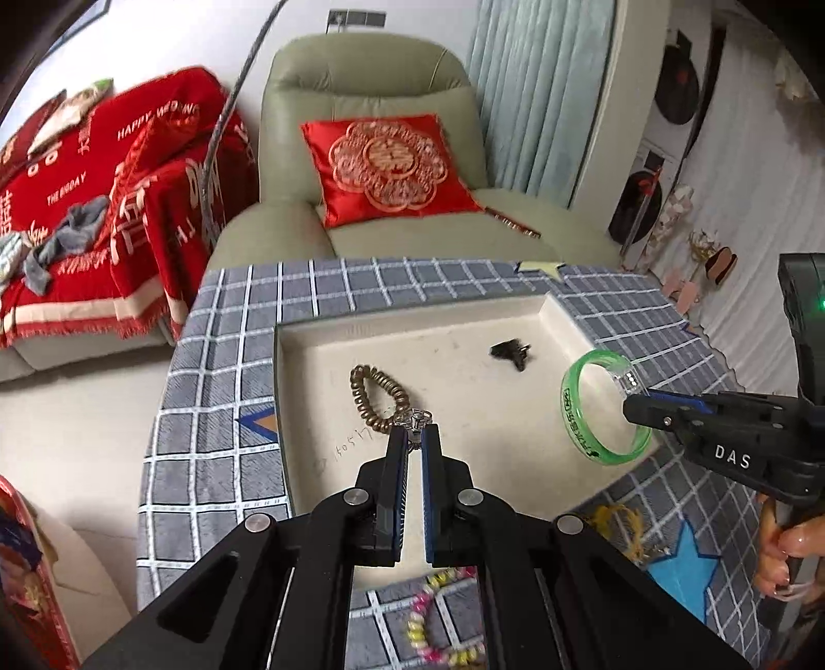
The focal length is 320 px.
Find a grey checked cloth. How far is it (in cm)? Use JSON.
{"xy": [210, 471], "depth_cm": 19.0}
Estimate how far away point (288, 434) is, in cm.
20.3
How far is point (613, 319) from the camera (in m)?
0.385
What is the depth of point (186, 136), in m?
0.639
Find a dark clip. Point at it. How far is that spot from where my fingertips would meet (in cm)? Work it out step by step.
Where the fingertips would meet: pixel (415, 435), depth ~ 13.1 cm
Dark clip: pixel (511, 350), depth ~ 29.0 cm
Forward = object depth - fingertip depth = 29.0 - 13.1 = 15.9 cm
Right of the fingertips ~ 8.9 cm
Down from the fingertips ~ -3.7 cm
Distance = sqrt(forward**2 + right**2 + down**2) = sqrt(15.9**2 + 8.9**2 + (-3.7)**2) = 18.6 cm
